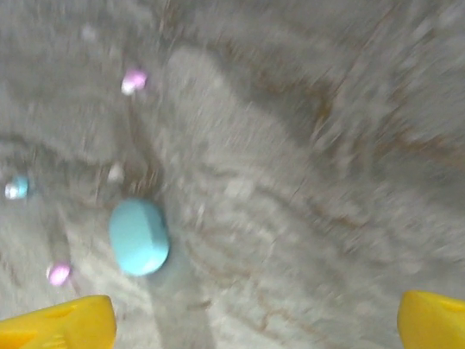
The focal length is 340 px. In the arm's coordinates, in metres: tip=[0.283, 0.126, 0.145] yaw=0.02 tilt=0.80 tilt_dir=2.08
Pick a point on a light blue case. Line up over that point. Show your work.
Light blue case: at (140, 241)
Going straight down, the gripper lands at: (349, 284)
Gap right in the picture ~ -0.148 m
Gap up in the picture ~ 0.031 m
Picture right, in the arm's axes = (cos(yaw), sin(yaw)) = (cos(0.02), sin(0.02)) = (1.000, 0.020)
Picture up, in the arm's axes = (-sin(yaw), cos(yaw)) = (-0.020, 1.000)
Move = gap right * picture right + gap up * picture up = -0.148 * (1.000, 0.020) + 0.031 * (-0.020, 1.000) = (-0.149, 0.028) m
New position = tip + move = (0.283, 0.126) + (-0.149, 0.028) = (0.134, 0.154) m
Length of the move = sqrt((-0.149)**2 + 0.028**2) = 0.152 m
Lined up already (within 0.02 m)? 0.152 >= 0.02, so no
